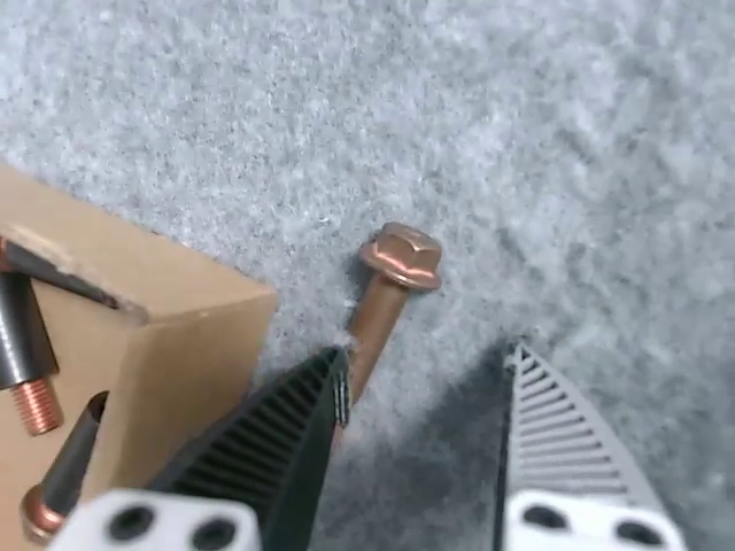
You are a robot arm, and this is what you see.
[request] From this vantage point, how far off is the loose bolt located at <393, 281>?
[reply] Somewhere near 12 cm.
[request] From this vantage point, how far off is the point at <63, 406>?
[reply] Somewhere near 17 cm.
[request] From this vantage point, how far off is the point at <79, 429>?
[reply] Somewhere near 15 cm.
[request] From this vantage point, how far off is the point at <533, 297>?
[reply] Somewhere near 12 cm.
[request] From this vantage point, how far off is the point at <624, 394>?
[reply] Somewhere near 12 cm.
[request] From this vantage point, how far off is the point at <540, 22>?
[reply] Somewhere near 11 cm.
